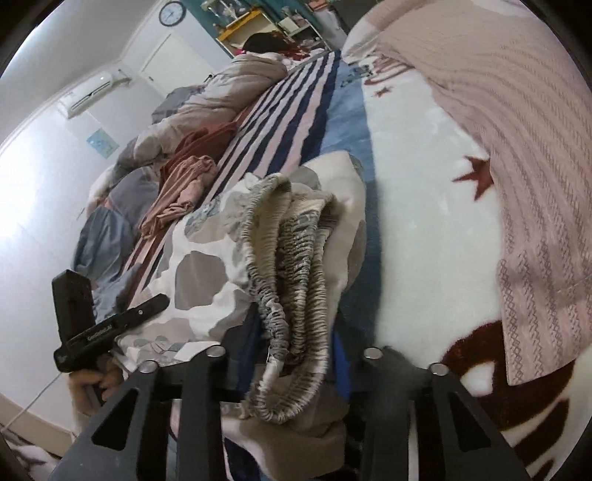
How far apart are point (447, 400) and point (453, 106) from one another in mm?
233

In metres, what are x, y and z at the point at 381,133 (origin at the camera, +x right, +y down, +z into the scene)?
(0.098, -0.128, 0.209)

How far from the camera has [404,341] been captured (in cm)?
9.9

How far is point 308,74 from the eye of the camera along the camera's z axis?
0.69 meters

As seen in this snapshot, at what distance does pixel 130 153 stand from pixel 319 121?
2.603 feet

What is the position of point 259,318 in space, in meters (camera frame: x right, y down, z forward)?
(-0.014, 0.030, 0.099)

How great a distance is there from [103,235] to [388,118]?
2.826ft

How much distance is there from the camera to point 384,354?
72 millimetres

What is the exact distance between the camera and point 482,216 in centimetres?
9.9

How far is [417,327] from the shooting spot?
3.89 inches

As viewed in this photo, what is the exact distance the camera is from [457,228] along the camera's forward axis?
0.11 metres

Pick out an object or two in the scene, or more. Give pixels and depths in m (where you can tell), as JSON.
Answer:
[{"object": "bunched elastic waistband", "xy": [292, 259], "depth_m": 0.107}, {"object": "pants", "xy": [199, 273]}]

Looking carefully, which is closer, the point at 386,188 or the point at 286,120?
the point at 386,188

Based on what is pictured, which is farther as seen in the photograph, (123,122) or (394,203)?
(123,122)

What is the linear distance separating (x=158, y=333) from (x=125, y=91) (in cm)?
375.2

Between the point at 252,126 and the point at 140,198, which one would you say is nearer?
the point at 252,126

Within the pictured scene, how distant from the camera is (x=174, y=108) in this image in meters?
0.78

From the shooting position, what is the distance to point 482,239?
9.4 cm
